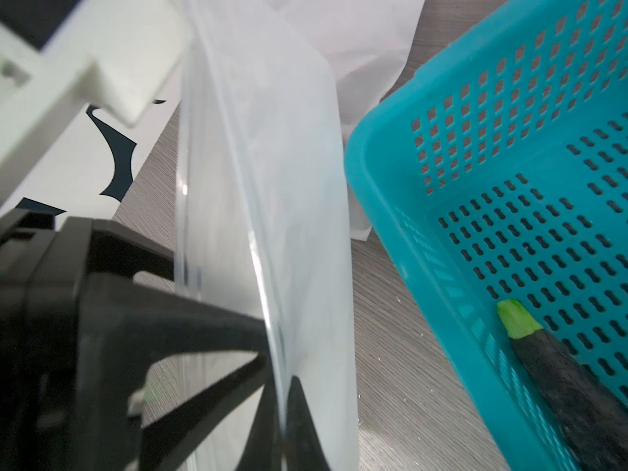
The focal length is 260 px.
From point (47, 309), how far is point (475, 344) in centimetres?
14.8

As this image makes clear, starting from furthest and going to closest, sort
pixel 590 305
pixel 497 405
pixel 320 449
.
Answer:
pixel 590 305
pixel 497 405
pixel 320 449

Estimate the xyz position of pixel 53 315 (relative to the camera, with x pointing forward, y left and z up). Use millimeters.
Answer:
(58, 63, -18)

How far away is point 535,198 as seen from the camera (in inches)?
8.34

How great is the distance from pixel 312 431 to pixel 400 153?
6.20 inches

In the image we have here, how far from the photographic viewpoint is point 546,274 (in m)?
0.20

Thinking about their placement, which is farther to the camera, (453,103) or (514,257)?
(514,257)

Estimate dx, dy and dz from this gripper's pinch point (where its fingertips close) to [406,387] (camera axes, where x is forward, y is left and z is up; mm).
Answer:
(120, -80, -61)

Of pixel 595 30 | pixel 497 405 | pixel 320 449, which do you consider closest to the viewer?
pixel 320 449

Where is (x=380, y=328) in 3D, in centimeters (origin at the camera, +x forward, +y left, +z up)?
(23.3, -5.7, -7.6)

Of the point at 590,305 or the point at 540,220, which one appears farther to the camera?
the point at 540,220

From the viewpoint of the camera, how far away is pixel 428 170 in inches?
7.98

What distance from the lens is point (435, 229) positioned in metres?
0.23

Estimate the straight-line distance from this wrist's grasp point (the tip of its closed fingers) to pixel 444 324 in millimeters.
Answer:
72

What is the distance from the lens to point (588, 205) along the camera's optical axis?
0.655ft

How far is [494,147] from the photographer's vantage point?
0.684 feet

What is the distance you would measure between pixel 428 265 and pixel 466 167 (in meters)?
0.12

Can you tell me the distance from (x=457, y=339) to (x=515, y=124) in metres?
0.16

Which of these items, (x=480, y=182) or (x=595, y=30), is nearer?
(x=595, y=30)

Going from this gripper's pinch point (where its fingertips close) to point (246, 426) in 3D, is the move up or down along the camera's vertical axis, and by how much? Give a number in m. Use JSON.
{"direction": "down", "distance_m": 0.042}

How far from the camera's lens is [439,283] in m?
0.13

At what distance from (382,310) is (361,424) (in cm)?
8.7

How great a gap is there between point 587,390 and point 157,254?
0.24 m

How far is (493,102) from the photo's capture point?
0.582ft

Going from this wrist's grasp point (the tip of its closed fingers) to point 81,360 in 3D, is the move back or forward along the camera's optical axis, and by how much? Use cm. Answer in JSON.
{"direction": "back", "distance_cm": 4.2}

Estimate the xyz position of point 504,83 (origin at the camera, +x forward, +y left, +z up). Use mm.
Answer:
(169, -114, 86)

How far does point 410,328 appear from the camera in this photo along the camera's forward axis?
0.22 metres
